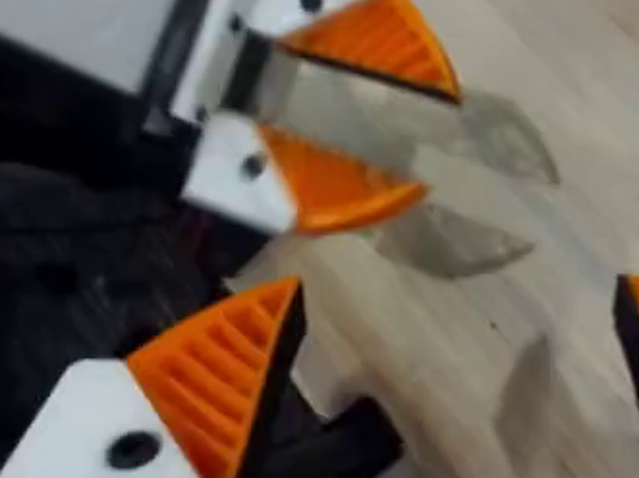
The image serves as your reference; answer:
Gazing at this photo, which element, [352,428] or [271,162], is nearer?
[271,162]

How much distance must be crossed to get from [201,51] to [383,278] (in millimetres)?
220

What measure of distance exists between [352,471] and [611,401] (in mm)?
165

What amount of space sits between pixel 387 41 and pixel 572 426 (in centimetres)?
25.5

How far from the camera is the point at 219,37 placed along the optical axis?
0.297 metres

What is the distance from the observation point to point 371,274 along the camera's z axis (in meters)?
0.474

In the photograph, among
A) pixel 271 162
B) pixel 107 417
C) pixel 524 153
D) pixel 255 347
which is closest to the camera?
pixel 107 417

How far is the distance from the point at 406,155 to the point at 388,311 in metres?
0.104

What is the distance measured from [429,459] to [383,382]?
58mm

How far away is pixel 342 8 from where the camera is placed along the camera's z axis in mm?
294

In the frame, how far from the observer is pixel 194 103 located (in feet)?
0.974

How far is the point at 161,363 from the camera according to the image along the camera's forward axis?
0.541ft

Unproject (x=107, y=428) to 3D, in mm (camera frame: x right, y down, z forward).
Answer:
(-39, 36, 140)

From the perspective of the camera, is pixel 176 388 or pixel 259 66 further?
pixel 259 66

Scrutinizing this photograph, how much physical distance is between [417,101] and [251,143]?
206 millimetres

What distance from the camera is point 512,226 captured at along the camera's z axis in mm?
428

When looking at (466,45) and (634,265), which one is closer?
(634,265)

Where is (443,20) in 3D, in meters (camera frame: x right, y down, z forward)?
(0.081, -0.144, 0.462)

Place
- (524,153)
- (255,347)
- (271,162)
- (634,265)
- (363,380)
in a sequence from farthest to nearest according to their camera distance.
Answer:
1. (363,380)
2. (524,153)
3. (634,265)
4. (271,162)
5. (255,347)

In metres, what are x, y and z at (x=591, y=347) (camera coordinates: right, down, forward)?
(0.161, 0.065, 0.398)

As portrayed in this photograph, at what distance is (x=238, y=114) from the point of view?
1.035ft

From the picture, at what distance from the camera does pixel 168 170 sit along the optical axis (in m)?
0.311

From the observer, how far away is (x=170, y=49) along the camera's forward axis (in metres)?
0.296
